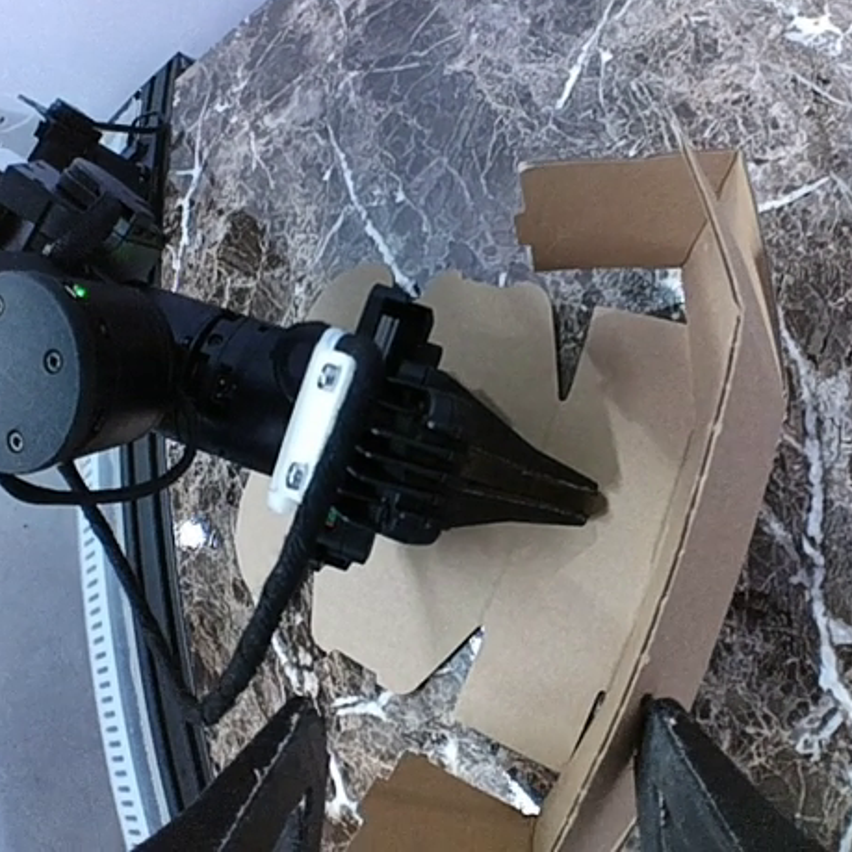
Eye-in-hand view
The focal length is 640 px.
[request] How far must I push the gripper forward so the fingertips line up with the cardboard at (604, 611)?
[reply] The cardboard at (604, 611): 0.117 m.
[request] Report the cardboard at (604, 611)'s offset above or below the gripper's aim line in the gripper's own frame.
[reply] The gripper should go 0.086 m down.
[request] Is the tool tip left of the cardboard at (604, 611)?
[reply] yes
